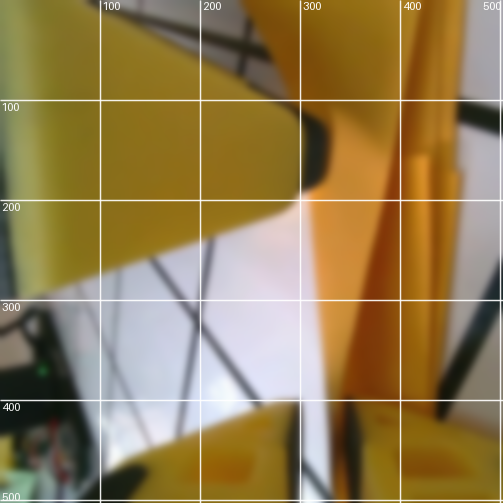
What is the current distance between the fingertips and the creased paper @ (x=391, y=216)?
4.6 cm
